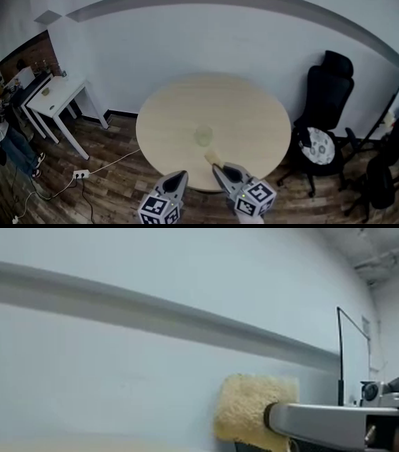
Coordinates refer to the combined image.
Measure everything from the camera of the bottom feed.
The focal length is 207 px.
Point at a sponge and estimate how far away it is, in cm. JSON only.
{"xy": [254, 412], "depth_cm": 16.0}
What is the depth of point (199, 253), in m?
1.13
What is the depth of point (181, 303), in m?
1.04
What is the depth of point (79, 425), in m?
0.88
